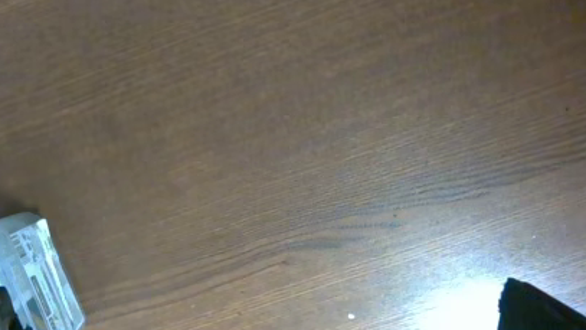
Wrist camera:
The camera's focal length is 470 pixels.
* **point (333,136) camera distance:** 385 millimeters.
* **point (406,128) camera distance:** 390 millimeters.
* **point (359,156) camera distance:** 389 millimeters.
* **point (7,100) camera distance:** 358 millimeters.
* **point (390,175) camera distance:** 393 millimeters.
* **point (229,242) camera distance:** 387 millimeters.
